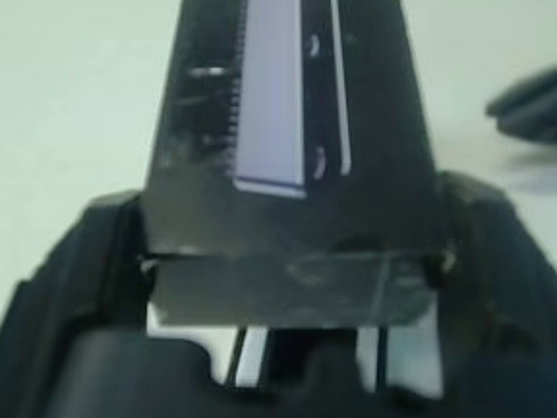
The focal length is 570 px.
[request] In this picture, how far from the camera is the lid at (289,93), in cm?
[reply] 11.6 cm
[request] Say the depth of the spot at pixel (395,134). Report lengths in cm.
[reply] 10.9 cm
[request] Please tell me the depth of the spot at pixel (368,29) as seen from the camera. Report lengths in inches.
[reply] 5.0 in
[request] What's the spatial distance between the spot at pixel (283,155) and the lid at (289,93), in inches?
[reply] 0.6 in
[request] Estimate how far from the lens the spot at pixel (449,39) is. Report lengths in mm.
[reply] 361 mm
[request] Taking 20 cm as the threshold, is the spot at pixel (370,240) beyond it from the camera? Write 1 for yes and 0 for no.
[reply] 0
